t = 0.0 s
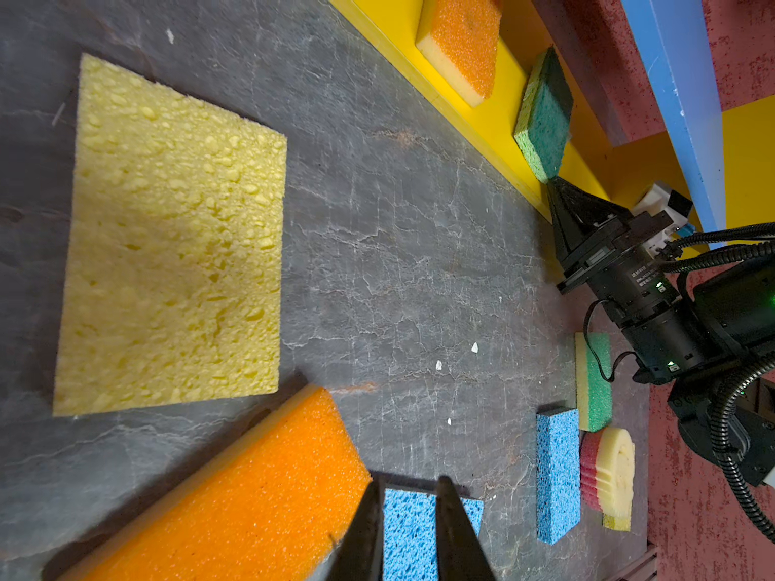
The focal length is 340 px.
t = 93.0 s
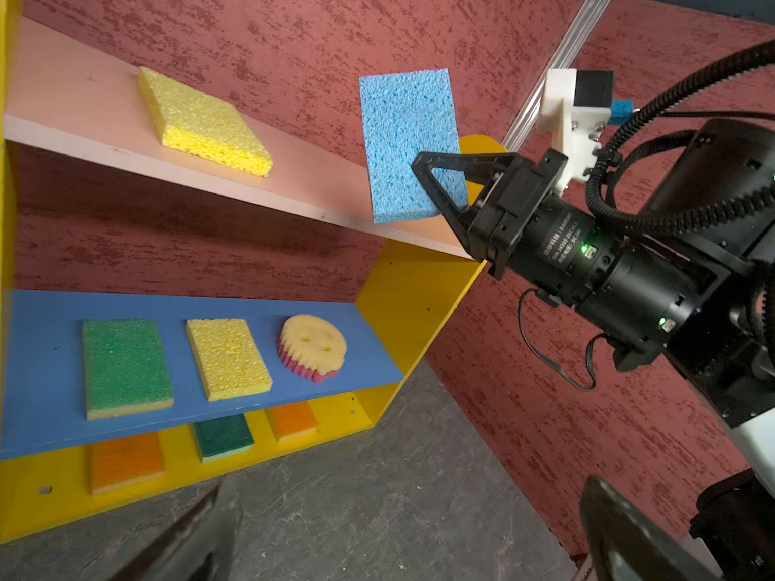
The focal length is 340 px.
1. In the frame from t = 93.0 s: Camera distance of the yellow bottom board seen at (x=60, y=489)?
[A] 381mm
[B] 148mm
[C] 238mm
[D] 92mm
[A] 381mm
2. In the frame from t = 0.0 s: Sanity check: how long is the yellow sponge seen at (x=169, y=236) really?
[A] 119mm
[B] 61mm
[A] 119mm
